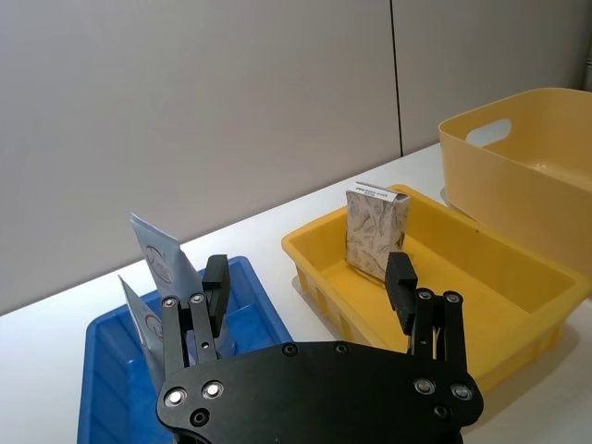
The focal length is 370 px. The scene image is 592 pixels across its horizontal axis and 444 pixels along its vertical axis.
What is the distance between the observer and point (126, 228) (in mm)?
528

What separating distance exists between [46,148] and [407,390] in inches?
19.28

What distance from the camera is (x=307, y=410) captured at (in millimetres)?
104

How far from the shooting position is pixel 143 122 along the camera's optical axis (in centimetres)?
47.8

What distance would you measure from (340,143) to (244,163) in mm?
181

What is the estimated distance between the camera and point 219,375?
0.376 ft

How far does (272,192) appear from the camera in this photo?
626mm

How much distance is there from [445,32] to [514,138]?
9.14 inches

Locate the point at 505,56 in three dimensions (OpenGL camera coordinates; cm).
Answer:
(41.0, 32.3, -70.2)

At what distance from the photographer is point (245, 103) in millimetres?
531

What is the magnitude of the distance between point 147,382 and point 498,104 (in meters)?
0.556

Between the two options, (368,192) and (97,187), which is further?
(97,187)

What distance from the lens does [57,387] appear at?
39.1 cm

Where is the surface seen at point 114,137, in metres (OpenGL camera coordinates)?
(-0.234, 0.111, -0.468)

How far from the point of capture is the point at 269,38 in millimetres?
503

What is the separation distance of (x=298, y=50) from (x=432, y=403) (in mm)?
526

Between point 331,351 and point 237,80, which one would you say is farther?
point 237,80

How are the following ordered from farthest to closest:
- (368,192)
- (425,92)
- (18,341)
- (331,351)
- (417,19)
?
(425,92) → (417,19) → (18,341) → (368,192) → (331,351)

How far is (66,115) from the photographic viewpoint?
432 mm

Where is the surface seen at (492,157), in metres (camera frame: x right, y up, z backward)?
(0.206, 0.068, -0.376)

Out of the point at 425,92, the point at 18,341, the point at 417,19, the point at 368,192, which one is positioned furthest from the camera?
the point at 425,92

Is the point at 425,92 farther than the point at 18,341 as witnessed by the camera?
Yes

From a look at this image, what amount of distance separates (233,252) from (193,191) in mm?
111
